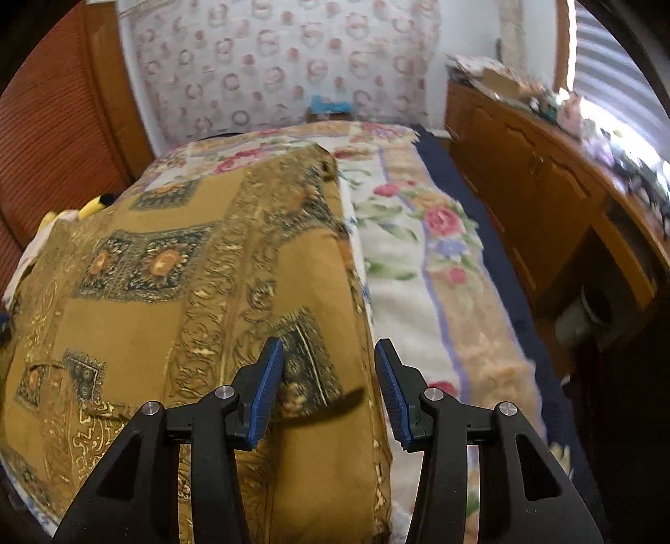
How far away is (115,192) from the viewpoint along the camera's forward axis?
93.3 cm

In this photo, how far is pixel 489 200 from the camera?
1.26 meters

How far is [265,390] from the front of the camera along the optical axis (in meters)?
0.08

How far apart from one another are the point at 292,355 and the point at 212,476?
0.270ft

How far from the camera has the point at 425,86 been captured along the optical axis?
141.6 centimetres

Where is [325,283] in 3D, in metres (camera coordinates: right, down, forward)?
(-0.002, 0.004, 0.149)

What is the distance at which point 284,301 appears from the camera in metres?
0.15

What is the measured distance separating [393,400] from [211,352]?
0.359 feet

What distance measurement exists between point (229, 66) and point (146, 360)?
205.8 centimetres

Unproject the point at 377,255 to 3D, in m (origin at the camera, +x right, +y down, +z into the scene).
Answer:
(0.106, -0.044, 0.554)

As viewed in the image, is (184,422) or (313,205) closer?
(184,422)

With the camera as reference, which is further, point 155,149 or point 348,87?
point 155,149

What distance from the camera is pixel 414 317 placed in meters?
0.45

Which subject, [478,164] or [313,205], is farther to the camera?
[478,164]

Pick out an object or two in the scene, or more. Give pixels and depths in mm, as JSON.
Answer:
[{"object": "bed", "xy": [419, 260], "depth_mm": 544}]

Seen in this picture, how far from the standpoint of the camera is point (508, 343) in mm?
392

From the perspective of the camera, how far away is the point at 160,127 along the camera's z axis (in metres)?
1.59

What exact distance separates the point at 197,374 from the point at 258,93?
2.02 metres
